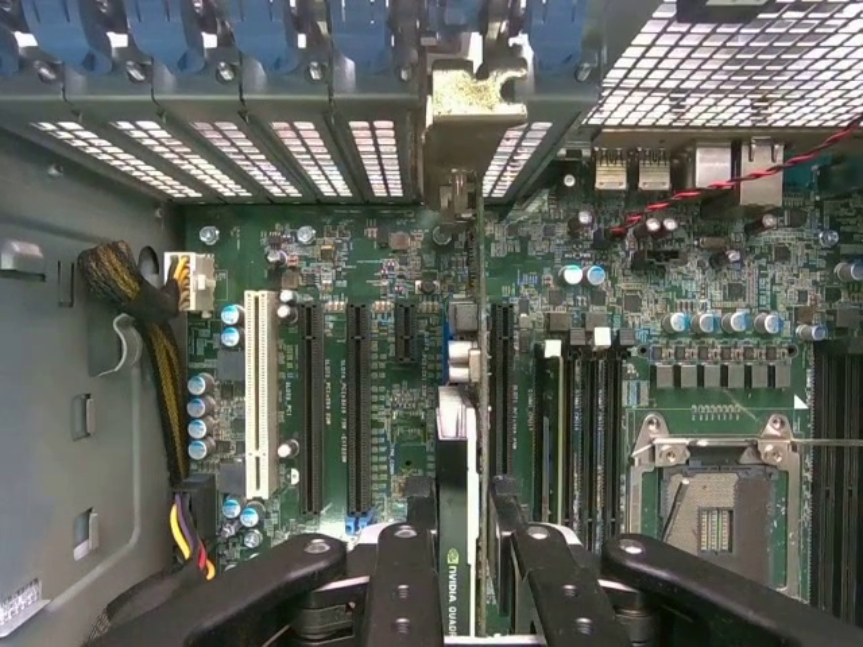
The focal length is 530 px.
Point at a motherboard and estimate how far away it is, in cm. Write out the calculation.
Location: (651, 357)
Edges: (187, 370), (814, 381)
Apparent span = sqrt((814 - 187)^2 + (381 - 370)^2) = 627 px
Real span: about 27.5 cm
Distance = focal length * real span / apparent span = 530 * 27.5 / 627 = 23.2 cm
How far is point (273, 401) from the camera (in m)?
0.225
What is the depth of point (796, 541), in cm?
23.3
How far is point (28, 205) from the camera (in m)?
0.147
